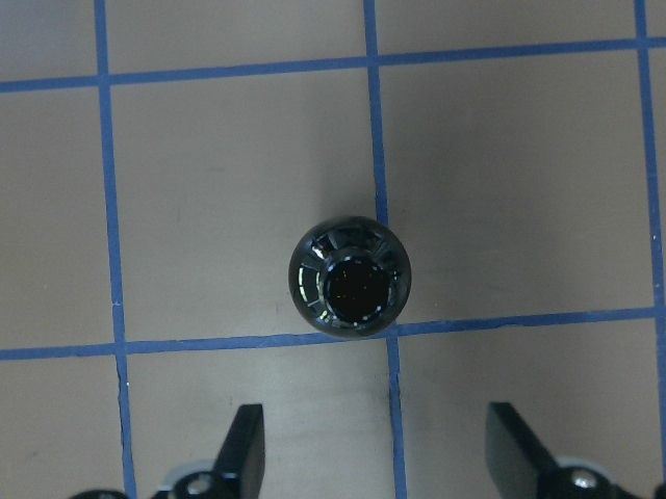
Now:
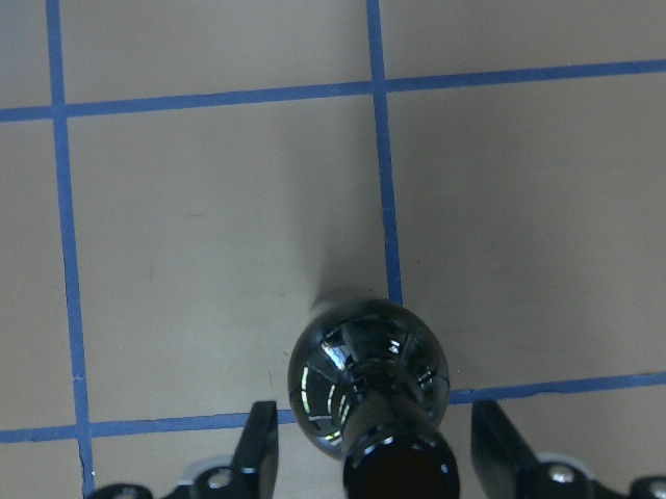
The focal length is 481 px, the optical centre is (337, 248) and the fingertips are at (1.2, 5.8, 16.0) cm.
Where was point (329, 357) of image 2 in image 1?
[318, 255]
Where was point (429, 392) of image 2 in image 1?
[394, 285]
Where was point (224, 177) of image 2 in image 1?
[241, 137]
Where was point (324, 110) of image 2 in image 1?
[325, 81]
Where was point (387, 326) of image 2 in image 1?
[367, 234]
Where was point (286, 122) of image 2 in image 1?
[293, 90]
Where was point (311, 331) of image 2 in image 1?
[305, 240]
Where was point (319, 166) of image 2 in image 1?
[321, 129]
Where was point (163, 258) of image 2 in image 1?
[189, 204]
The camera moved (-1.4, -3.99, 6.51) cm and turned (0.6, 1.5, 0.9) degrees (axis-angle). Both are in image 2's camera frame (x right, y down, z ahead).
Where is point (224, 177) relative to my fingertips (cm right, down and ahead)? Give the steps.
Same point in image 1: (241, 137)
Lens distortion: small
Without the rotation = (241, 137) rotated by (-0.6, -1.5, -0.9) degrees = (226, 143)
Shift in y = 143 − 177 = -34 px
Pixels from centre = 143 − 248 = -105 px
Depth = (focal length × move down − pixels from centre × move ahead) ÷ shift = (481 × (-3.99) − (-105) × 6.51) ÷ (-34) = (-1919.19 − (-683.55)) ÷ (-34) = -1235.64 ÷ (-34) = 36.3 cm
Right of the camera = (x − centre x) × depth ÷ focal length = (224 − 337) × 36.3 ÷ 481 = -8.5 cm
Down from the camera = (y − centre y) × depth ÷ focal length = (177 − 248) × 36.3 ÷ 481 = -5.4 cm
From the fingertips = (right, down, depth) − fingertips = (-8.5, -5.4, 36.3) − (1.2, 5.8, 16.0) = (-9.7, -11.2, 20.3) cm
Between the fingers? no
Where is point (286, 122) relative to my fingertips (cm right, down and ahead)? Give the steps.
Same point in image 1: (293, 90)
Lens distortion: small
Without the rotation = (293, 90) rotated by (-0.6, -1.5, -0.9) degrees = (278, 96)
Shift in y = 96 − 122 = -26 px
Pixels from centre = 96 − 248 = -152 px
Depth = (focal length × move down − pixels from centre × move ahead) ÷ shift = (481 × (-3.99) − (-152) × 6.51) ÷ (-26) = (-1919.19 − (-989.52)) ÷ (-26) = -929.67 ÷ (-26) = 35.8 cm
Right of the camera = (x − centre x) × depth ÷ focal length = (286 − 337) × 35.8 ÷ 481 = -3.8 cm
Down from the camera = (y − centre y) × depth ÷ focal length = (122 − 248) × 35.8 ÷ 481 = -9.4 cm
From the fingertips = (right, down, depth) − fingertips = (-3.8, -9.4, 35.8) − (1.2, 5.8, 16.0) = (-5.0, -15.2, 19.8) cm
Between the fingers? no
